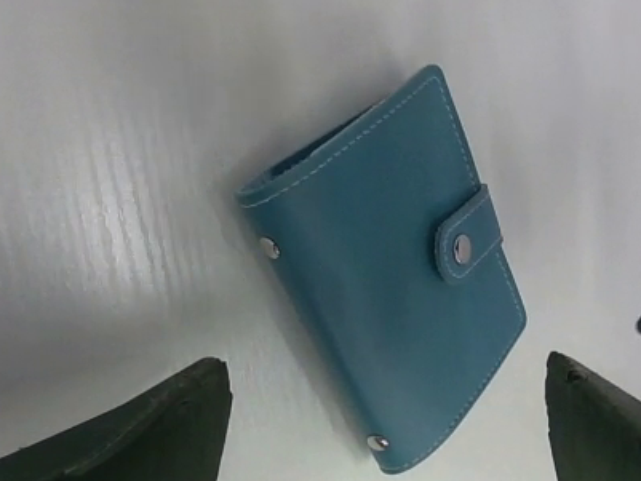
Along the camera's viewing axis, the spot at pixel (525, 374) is 26 cm out.
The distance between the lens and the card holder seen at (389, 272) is 18 cm.
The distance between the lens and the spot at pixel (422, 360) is 19 cm.
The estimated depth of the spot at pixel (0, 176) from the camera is 14 cm.
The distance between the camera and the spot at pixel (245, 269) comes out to 17 cm.
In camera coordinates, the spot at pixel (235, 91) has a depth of 17 cm.
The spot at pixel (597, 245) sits 29 cm from the camera.
